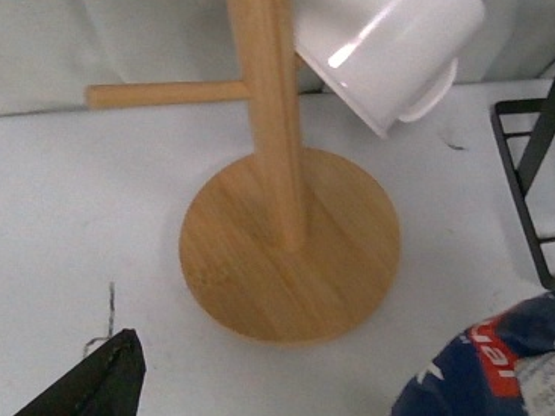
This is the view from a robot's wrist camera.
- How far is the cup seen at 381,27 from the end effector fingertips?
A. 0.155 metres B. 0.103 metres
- A
